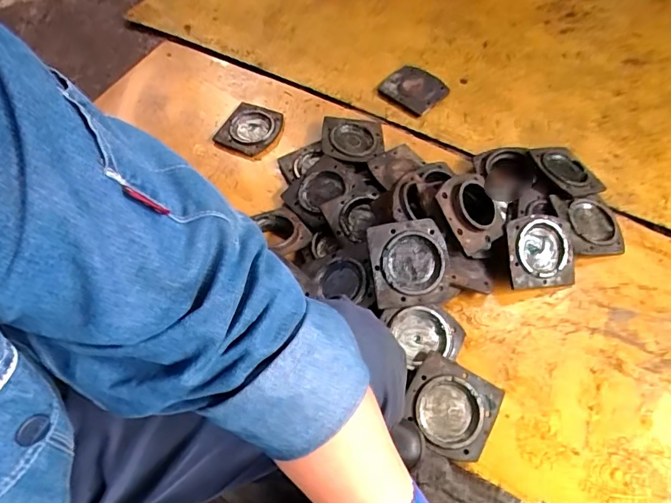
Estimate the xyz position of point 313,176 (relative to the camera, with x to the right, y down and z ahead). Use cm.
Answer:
(-5.9, -20.6, 122.6)

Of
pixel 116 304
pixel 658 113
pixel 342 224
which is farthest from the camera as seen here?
pixel 658 113

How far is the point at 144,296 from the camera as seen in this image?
0.219 meters

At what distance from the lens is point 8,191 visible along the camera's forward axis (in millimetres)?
170

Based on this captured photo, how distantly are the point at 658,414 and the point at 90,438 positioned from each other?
3.092 ft

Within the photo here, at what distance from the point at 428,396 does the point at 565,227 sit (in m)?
0.542

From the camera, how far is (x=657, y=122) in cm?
139.5

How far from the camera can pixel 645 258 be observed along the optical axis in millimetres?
1050

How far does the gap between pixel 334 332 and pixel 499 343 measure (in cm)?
72.1

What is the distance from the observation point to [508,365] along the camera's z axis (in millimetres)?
891

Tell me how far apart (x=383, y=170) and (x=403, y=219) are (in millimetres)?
371

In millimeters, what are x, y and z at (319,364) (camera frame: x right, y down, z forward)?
(-10, 71, 280)

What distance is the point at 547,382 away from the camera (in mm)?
874

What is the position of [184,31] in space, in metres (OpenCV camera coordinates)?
(-0.666, -0.973, 1.989)

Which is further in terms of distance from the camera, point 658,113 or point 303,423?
point 658,113

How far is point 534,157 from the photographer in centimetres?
123.3

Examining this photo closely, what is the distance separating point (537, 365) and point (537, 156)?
2.016ft

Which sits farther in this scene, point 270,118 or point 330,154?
point 270,118

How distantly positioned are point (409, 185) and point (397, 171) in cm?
25.1

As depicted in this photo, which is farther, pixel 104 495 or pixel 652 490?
pixel 652 490

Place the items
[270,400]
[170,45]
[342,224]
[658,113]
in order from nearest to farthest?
[270,400] < [342,224] < [658,113] < [170,45]

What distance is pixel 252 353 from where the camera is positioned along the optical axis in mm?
268

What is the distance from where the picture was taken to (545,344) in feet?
3.034
